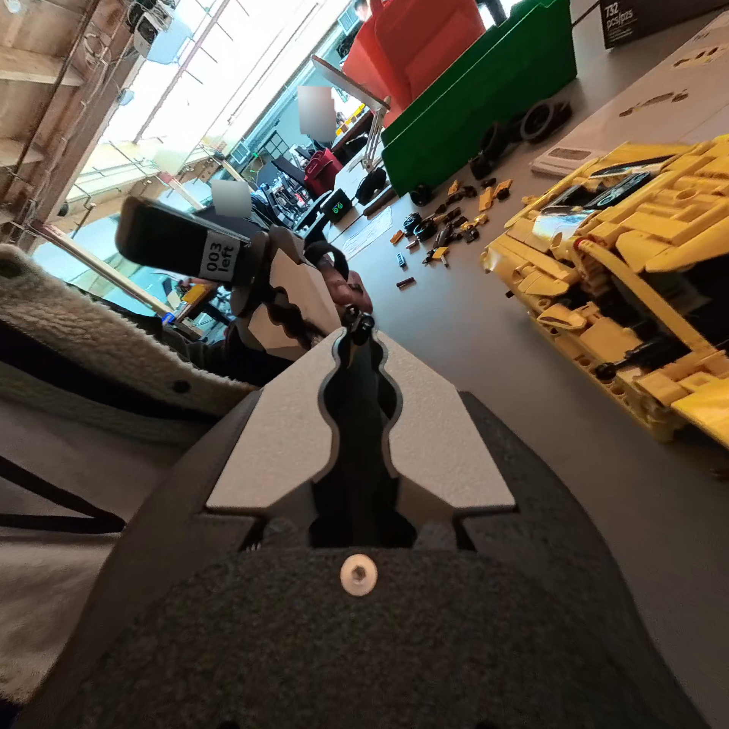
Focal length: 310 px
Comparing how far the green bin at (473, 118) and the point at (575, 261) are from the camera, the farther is the green bin at (473, 118).
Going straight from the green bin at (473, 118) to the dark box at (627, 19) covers 18 cm.
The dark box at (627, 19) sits 37 cm from the camera.
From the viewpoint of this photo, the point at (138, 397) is 27 cm away.
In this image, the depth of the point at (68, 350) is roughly 23 cm.
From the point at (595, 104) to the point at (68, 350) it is 58 cm.
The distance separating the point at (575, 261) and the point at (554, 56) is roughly 46 cm.
